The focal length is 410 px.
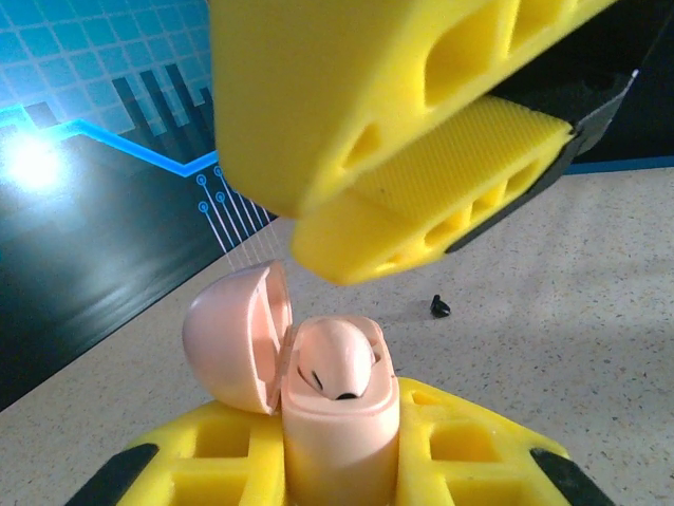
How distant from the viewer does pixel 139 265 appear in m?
0.582

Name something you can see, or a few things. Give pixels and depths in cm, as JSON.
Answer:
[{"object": "table", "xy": [591, 317], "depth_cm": 31.2}, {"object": "black earbud", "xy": [440, 305], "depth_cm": 36.9}, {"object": "pink charging case", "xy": [337, 412], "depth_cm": 6.1}]

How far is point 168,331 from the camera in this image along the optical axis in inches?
19.96

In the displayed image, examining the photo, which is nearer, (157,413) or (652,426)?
(652,426)

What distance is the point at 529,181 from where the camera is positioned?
9.6 cm

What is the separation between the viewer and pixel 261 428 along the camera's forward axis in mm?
66

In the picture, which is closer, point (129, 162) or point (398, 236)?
point (398, 236)

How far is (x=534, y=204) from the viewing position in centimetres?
50.3

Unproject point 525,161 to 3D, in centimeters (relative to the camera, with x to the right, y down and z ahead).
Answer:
(3.9, -1.9, 8.5)

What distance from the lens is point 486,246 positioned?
0.452m

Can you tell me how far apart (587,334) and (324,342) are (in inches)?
11.66

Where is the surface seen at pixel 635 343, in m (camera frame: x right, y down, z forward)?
(0.204, 0.062, 0.278)

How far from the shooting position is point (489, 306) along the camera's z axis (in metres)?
0.360

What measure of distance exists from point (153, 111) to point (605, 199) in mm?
603

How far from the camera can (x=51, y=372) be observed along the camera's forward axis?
1.644 ft

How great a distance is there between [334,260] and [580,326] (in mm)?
295

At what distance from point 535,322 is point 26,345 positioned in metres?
0.549

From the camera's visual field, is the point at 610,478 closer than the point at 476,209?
No
